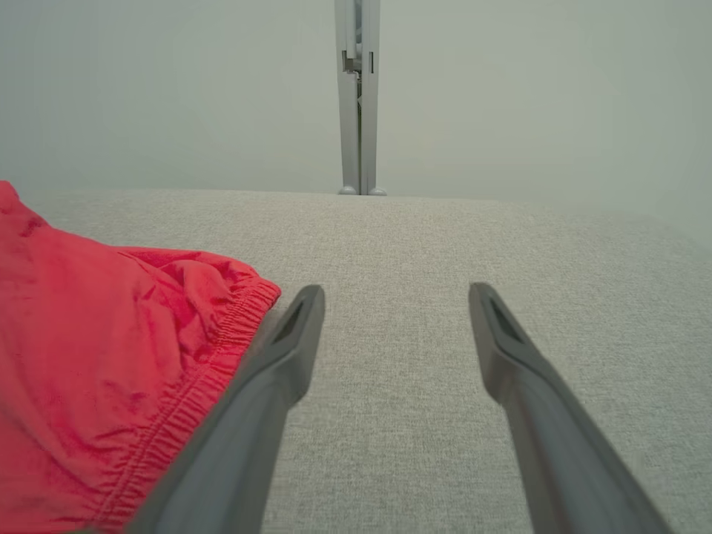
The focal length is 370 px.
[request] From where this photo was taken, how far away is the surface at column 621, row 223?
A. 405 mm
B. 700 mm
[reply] A
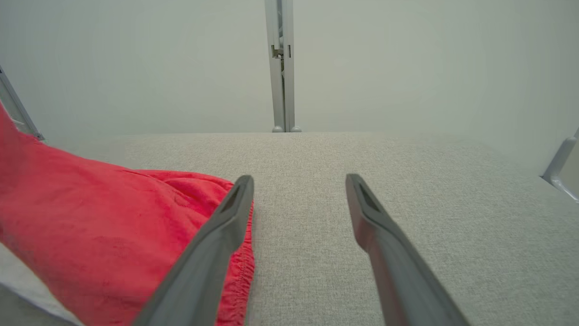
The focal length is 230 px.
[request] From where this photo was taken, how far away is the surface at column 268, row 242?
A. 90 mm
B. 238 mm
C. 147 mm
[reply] B
